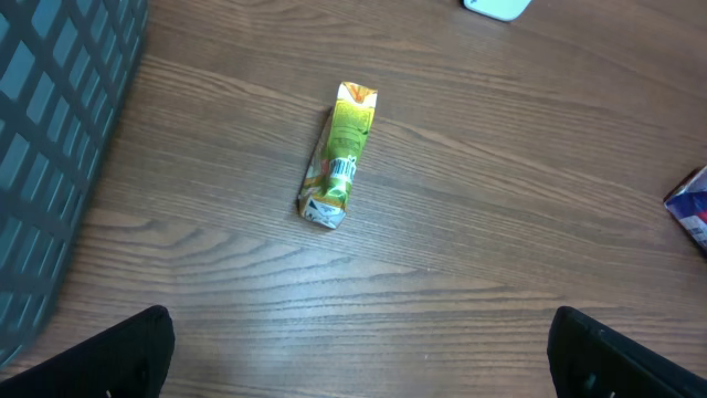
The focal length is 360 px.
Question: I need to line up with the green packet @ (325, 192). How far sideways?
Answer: 1.0 in left.

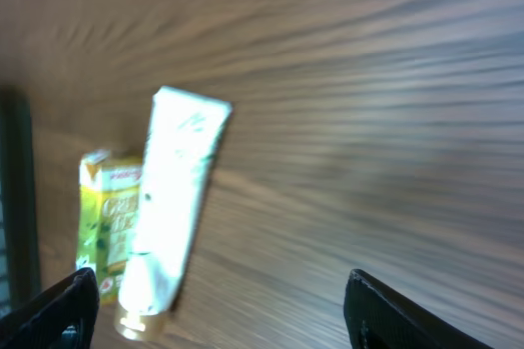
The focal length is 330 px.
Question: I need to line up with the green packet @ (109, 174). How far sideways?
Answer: 3.7 in left.

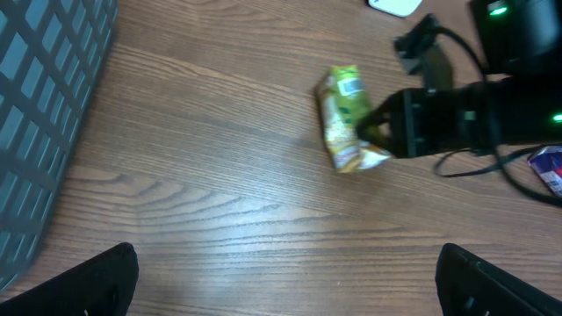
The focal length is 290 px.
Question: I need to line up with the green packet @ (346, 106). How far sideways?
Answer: 3.2 in right.

